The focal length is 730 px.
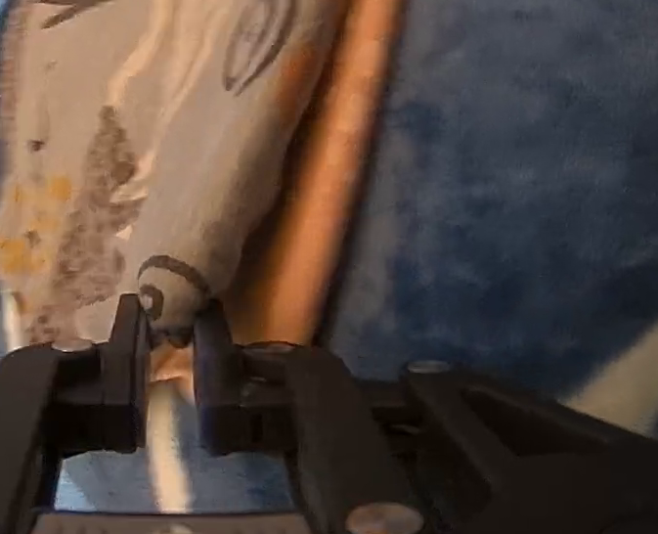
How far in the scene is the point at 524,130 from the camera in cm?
13.5

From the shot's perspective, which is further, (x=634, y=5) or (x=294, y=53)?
(x=294, y=53)

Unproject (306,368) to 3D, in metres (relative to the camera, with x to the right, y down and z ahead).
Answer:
(-0.003, 0.014, 0.102)

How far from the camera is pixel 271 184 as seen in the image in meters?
0.159

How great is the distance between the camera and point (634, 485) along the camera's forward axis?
2.78 inches

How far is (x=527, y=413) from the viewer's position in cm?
8.7

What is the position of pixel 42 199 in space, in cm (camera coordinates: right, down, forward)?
(-9.9, -2.2, 23.8)

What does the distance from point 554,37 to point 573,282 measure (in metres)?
0.048

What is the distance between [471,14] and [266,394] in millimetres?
93

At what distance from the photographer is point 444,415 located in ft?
0.285

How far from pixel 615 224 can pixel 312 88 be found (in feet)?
0.244

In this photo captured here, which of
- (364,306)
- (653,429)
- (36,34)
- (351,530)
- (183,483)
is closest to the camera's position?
(351,530)

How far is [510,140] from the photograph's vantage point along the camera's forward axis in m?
0.137

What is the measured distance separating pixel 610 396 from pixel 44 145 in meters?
0.204

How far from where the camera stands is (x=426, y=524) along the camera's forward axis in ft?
0.218

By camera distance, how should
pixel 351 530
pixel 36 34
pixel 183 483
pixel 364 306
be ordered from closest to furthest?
pixel 351 530 < pixel 364 306 < pixel 183 483 < pixel 36 34

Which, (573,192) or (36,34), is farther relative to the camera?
(36,34)

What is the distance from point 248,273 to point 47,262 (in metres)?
0.097

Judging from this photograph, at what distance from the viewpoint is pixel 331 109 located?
0.161m

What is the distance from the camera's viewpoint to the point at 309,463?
0.076 meters

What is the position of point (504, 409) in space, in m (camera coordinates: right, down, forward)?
(0.023, 0.018, 0.090)

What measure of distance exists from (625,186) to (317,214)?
67 mm

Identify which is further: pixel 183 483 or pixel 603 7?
pixel 183 483
